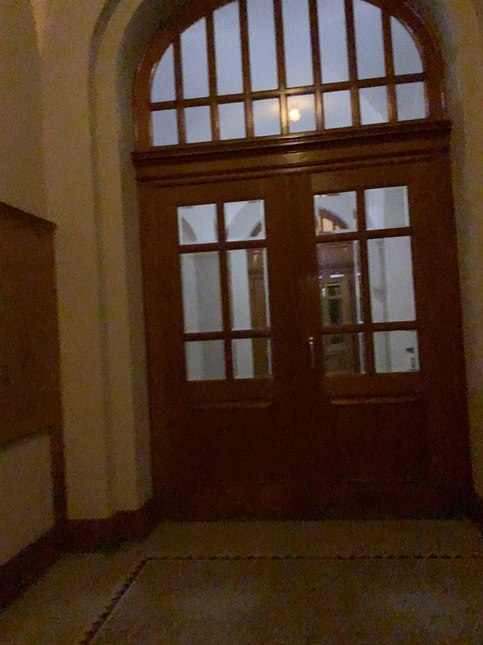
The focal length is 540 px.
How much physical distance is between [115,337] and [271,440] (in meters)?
1.40

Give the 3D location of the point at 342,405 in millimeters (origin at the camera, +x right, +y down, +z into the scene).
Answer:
(762, 675, 4012)

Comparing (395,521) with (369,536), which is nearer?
(369,536)

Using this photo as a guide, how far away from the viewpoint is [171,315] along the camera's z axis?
416 cm

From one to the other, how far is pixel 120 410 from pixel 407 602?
2.16 meters

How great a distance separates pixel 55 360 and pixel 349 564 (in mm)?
2310

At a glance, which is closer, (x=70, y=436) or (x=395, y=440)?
(x=70, y=436)

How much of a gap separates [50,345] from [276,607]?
84.8 inches

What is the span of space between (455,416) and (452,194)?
1.60 meters

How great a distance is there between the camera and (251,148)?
13.4ft

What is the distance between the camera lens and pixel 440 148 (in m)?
3.90

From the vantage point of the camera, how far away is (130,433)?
151 inches

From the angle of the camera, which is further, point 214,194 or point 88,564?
point 214,194

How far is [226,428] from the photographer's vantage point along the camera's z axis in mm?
4098

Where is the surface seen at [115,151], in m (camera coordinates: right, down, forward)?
(-0.93, -1.23, 4.00)

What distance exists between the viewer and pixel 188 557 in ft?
11.3

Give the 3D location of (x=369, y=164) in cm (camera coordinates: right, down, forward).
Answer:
(97, -113, 400)

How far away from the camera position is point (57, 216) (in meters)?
3.74

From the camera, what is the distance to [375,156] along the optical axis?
4.00 metres

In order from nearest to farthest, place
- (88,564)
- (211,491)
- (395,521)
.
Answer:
(88,564) → (395,521) → (211,491)

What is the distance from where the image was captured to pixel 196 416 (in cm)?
413

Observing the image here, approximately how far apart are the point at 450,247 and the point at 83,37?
3.00 m

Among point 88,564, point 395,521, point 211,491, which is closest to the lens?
point 88,564
